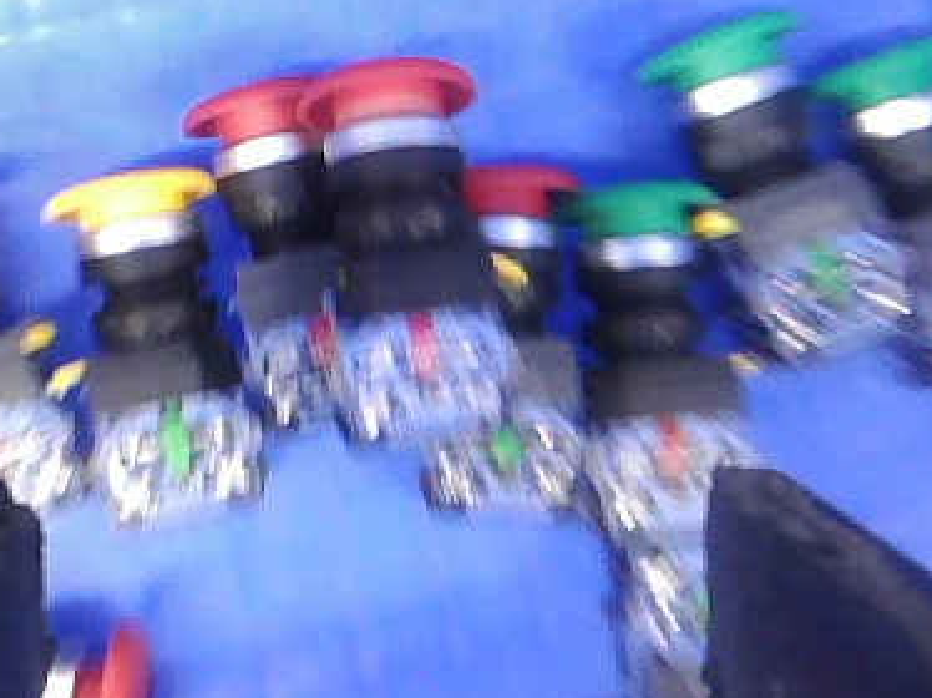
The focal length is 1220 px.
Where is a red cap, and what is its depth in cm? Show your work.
Position in the image: (377, 88)
Edges: (300, 103), (471, 79)
Size in pixels = sqrt((471 - 300)**2 + (103 - 79)**2) = 173 px
Actual size ~ 3.6 cm
Depth = focal length * actual size / size in pixels = 1220 * 3.6 / 173 = 25.4 cm
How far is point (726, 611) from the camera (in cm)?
10.8
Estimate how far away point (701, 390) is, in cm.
26.7
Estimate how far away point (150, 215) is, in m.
0.263
